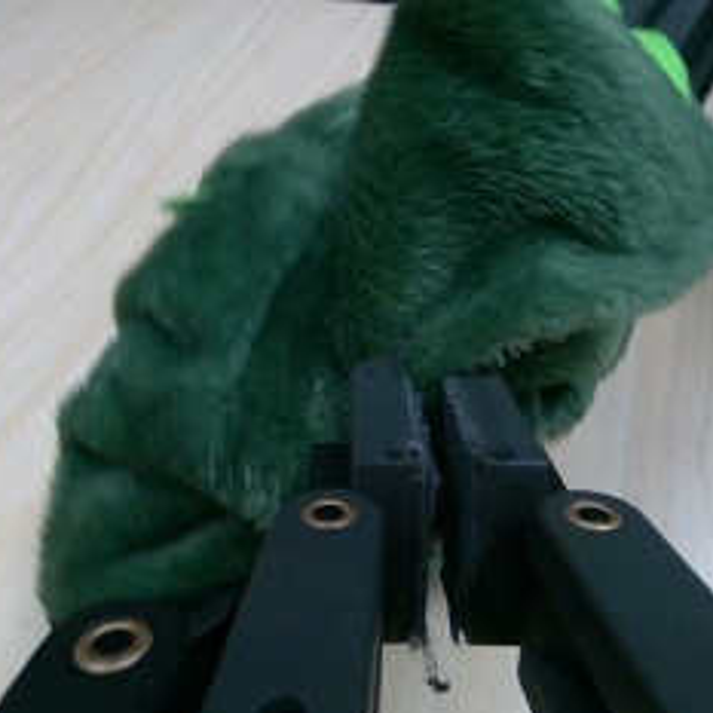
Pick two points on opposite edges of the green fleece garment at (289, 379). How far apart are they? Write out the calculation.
True size: about 14.3 cm
Edges: (42, 587), (660, 68)
Apparent size = sqrt((660 - 42)^2 + (587 - 68)^2) = 807 px
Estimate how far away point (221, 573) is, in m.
0.110
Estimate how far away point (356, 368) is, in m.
0.102
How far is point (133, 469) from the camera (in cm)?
12.0
